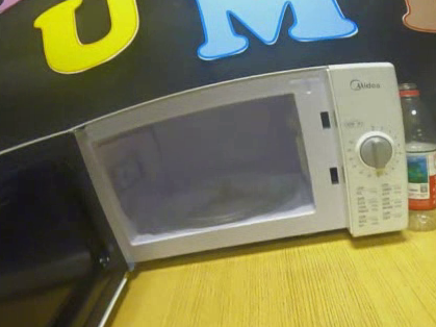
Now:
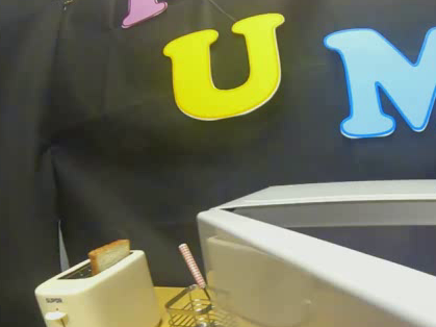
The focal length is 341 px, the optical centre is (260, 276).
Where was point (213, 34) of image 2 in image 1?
[78, 1]
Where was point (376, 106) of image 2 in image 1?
[228, 30]
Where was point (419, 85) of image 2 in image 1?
[268, 7]
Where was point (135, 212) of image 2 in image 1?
hidden
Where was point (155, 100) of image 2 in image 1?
[29, 68]
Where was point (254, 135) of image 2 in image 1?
[120, 78]
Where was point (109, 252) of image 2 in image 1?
out of view
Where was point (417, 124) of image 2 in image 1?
[269, 38]
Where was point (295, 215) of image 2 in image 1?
[131, 117]
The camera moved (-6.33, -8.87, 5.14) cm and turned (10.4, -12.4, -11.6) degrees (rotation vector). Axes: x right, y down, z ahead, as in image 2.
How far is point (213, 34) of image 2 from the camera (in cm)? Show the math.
Match in image 1: (78, 1)
Lens distortion: too large to triangulate
Depth by eye ≈ 60.3 cm
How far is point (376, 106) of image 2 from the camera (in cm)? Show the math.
Match in image 1: (228, 30)
Lens distortion: too large to triangulate
Depth by eye ≈ 56.8 cm
